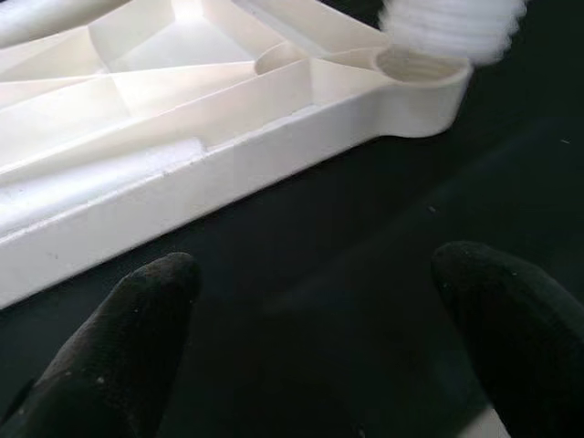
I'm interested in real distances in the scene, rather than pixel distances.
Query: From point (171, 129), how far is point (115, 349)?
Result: 13.7 cm.
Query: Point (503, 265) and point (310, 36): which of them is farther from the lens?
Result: Point (310, 36).
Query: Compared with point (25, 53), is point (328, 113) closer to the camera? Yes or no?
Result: Yes.
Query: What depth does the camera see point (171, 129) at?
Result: 17.8 cm.
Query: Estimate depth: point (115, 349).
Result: 6.1 cm.
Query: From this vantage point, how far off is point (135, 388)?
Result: 6.2 cm.
